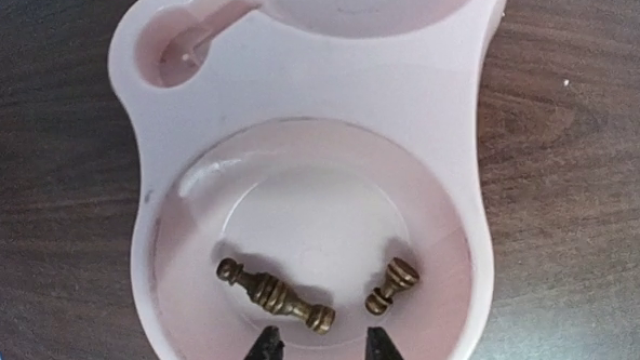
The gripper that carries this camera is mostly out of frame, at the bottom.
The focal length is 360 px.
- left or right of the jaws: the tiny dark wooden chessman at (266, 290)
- left
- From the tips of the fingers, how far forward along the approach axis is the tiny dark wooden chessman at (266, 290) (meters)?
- roughly 0.056 metres
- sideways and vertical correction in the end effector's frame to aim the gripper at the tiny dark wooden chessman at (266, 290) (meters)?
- left by 0.027 metres, down by 0.036 metres
